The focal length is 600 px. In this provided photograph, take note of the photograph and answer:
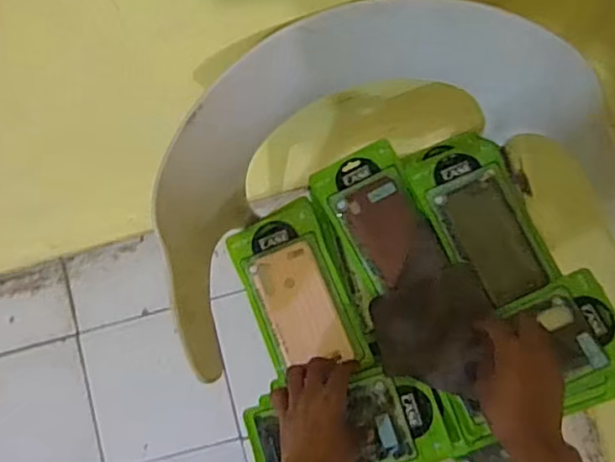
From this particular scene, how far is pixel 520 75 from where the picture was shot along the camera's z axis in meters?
0.648

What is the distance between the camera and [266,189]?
123.2 centimetres

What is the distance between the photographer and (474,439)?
0.677m

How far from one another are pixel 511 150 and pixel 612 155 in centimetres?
67.8

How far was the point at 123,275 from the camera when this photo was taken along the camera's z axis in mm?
1367

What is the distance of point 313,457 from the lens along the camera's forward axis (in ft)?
1.862

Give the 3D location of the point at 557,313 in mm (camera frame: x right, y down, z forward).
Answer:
(287, 95, 693)

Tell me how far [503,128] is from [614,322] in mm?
255

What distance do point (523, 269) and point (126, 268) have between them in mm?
937

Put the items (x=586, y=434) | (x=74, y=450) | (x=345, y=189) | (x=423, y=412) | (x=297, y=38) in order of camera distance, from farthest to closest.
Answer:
1. (x=74, y=450)
2. (x=586, y=434)
3. (x=345, y=189)
4. (x=423, y=412)
5. (x=297, y=38)

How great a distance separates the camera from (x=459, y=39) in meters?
0.639

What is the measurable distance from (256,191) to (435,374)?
0.642 meters

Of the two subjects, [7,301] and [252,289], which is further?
[7,301]

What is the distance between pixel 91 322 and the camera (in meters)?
1.351

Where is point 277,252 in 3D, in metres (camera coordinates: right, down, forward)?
(-0.037, 0.026, 0.743)

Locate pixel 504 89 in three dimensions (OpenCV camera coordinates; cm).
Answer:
(21.9, -15.7, 67.1)

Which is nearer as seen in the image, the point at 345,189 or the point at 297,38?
the point at 297,38

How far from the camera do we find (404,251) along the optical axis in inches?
28.88

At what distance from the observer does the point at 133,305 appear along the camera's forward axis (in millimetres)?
1375

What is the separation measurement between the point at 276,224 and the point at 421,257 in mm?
184

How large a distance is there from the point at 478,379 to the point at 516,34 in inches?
14.01

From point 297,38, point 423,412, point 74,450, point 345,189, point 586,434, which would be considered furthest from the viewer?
point 74,450

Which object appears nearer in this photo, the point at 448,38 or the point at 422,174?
the point at 448,38
